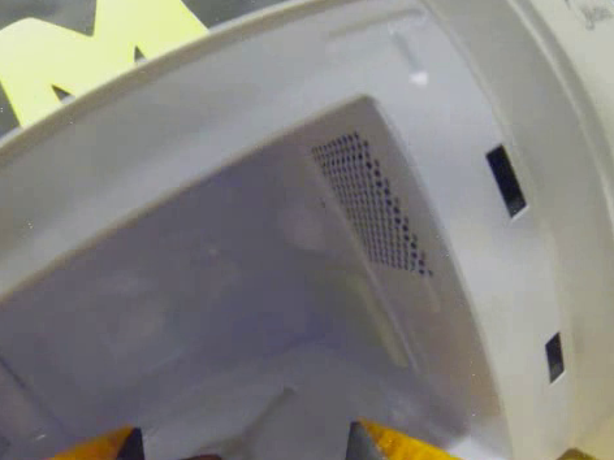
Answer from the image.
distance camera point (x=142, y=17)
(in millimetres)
~535 millimetres
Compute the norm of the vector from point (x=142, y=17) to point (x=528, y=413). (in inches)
~27.3 inches
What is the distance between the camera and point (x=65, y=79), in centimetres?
~49.6 centimetres
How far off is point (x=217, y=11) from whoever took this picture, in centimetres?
~56.5 centimetres
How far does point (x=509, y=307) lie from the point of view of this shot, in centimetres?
~12.4 centimetres
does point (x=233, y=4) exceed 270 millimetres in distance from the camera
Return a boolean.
true
